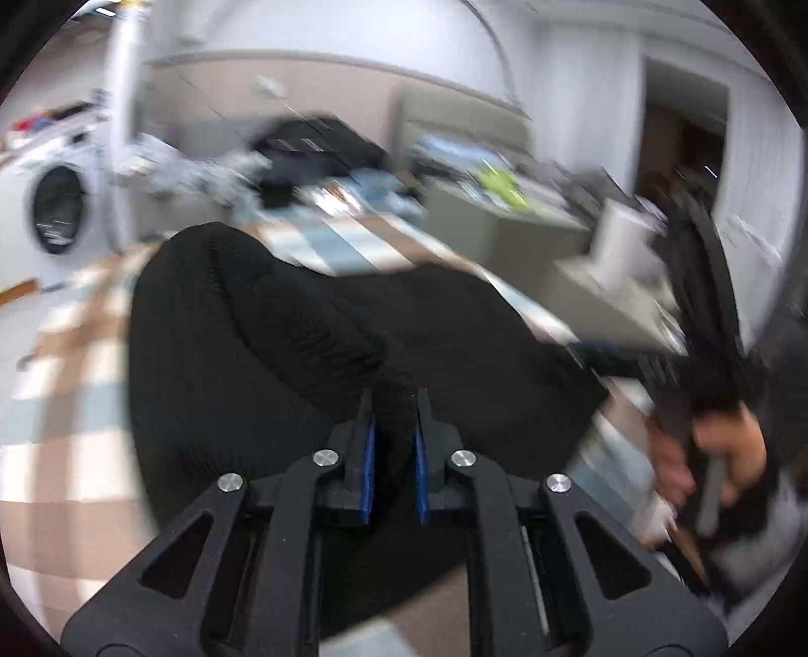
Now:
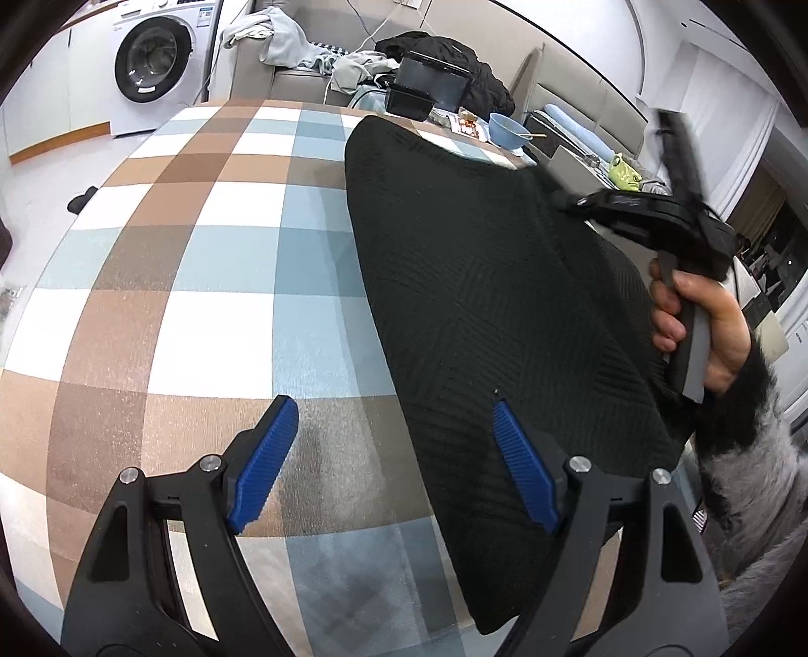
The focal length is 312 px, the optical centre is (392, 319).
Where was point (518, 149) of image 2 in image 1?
[393, 200]
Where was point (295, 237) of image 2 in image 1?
hidden
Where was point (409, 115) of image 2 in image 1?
[280, 209]
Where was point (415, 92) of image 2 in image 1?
[282, 184]
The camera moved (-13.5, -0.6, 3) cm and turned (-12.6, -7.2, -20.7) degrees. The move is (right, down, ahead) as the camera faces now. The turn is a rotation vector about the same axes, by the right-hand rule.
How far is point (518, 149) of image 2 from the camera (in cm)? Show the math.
In image 1: (393, 200)
Lens distortion: too large to triangulate
Depth: about 102.9 cm
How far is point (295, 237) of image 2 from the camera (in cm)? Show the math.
In image 1: hidden, so can't triangulate
Depth: about 22.4 cm
